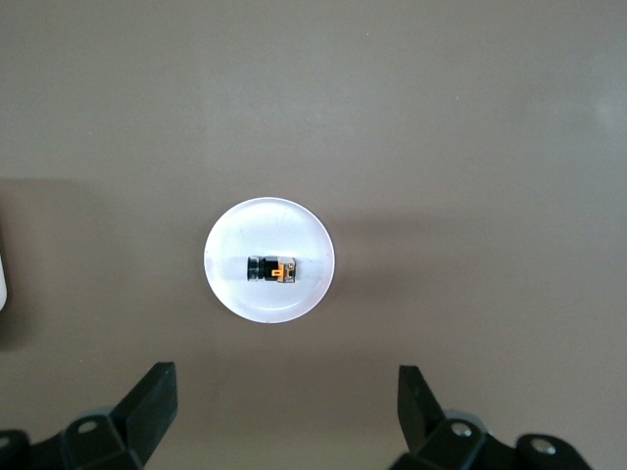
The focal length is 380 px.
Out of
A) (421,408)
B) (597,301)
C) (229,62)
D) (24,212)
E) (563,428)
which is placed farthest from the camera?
(563,428)

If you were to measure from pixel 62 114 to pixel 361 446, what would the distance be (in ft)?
2.20

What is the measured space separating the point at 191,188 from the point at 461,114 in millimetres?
392

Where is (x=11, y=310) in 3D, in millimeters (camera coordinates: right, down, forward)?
(-459, 112, 566)

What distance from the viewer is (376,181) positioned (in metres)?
0.54

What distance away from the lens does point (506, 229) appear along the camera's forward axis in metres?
0.55

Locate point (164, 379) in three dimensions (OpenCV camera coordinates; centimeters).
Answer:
(-5.5, 5.2, 13.6)

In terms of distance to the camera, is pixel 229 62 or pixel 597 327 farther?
pixel 597 327

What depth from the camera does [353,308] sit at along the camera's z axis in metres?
0.57

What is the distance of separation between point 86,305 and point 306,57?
18.96 inches

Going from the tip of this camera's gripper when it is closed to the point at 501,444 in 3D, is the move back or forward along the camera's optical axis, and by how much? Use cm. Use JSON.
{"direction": "back", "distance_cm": 5.5}

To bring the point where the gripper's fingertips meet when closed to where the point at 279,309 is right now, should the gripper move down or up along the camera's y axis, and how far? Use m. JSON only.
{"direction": "down", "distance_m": 0.050}

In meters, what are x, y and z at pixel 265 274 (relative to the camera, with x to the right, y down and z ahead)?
(-0.070, 0.052, 0.524)

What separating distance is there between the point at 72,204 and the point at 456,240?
55.7 cm

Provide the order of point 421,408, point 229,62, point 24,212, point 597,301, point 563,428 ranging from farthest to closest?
point 563,428
point 597,301
point 24,212
point 229,62
point 421,408

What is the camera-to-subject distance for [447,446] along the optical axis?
0.325 ft

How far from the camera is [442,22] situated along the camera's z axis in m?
0.50

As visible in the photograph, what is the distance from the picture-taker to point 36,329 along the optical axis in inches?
22.55

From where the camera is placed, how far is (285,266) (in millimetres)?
524

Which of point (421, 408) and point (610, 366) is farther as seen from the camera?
point (610, 366)

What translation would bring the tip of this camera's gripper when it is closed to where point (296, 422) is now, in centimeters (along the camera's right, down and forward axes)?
(-2.1, 24.0, 44.5)

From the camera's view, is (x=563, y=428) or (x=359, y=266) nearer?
(x=359, y=266)

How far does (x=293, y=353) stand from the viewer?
0.59m

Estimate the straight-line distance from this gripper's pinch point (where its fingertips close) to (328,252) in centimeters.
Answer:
38.4

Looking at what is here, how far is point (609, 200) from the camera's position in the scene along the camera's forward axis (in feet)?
1.80

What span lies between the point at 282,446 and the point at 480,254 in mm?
441

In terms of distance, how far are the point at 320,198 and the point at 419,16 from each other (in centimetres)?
27.4
